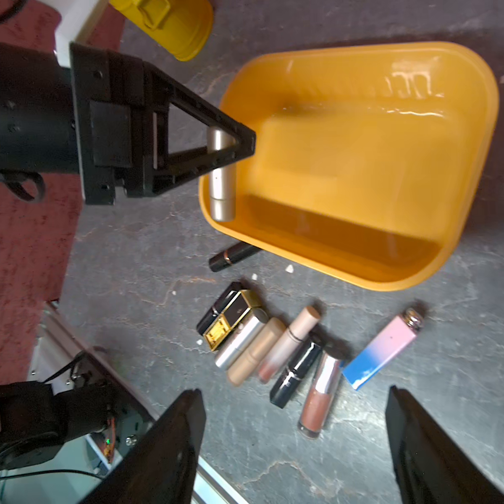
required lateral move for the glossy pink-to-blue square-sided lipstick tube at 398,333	Right.
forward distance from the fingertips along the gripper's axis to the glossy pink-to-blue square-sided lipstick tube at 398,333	11.4 cm.
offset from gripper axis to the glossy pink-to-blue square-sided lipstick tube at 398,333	8.6 cm right, 7.3 cm down.
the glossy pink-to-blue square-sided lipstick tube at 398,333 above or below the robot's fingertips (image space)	Above.
